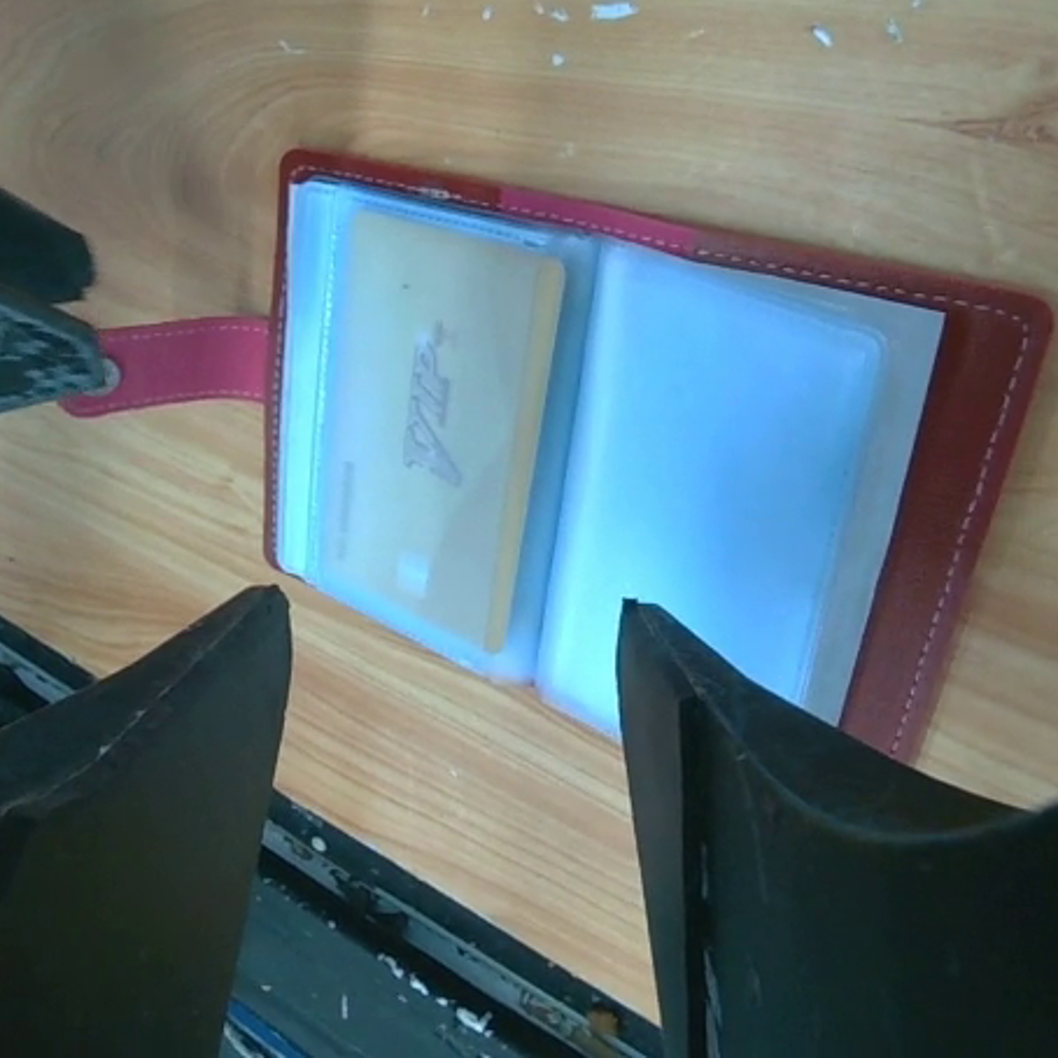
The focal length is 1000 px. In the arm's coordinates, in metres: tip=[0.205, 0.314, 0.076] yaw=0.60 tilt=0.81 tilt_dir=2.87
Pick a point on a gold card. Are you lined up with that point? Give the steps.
Gold card: pixel (446, 313)
Spot straight below the gripper: (613, 523)
Gap right in the picture ~ -0.040 m
Gap up in the picture ~ 0.037 m
Picture right, in the arm's axes = (cos(yaw), sin(yaw)) = (cos(0.60), sin(0.60)) = (0.825, 0.565)
Picture up, in the arm's axes = (-sin(yaw), cos(yaw)) = (-0.565, 0.825)
Move = gap right * picture right + gap up * picture up = -0.040 * (0.825, 0.565) + 0.037 * (-0.565, 0.825) = (-0.054, 0.008) m
Target = tip + move = (0.205, 0.314) + (-0.054, 0.008) = (0.151, 0.322) m
Distance to move = sqrt((-0.054)**2 + 0.008**2) = 0.055 m
Lined up (within 0.02 m)? 0.055 >= 0.02, so no
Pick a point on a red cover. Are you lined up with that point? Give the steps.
Red cover: pixel (996, 318)
Spot straight below the gripper: (613, 523)
Gap right in the picture ~ 0.060 m
Gap up in the picture ~ 0.041 m
Picture right, in the arm's axes = (cos(yaw), sin(yaw)) = (cos(0.60), sin(0.60)) = (0.825, 0.565)
Picture up, in the arm's axes = (-sin(yaw), cos(yaw)) = (-0.565, 0.825)
Move = gap right * picture right + gap up * picture up = 0.060 * (0.825, 0.565) + 0.041 * (-0.565, 0.825) = (0.026, 0.068) m
Target = tip + move = (0.205, 0.314) + (0.026, 0.068) = (0.231, 0.382) m
Distance to move = sqrt(0.026**2 + 0.068**2) = 0.073 m
Lined up (within 0.02 m)? 0.073 >= 0.02, so no
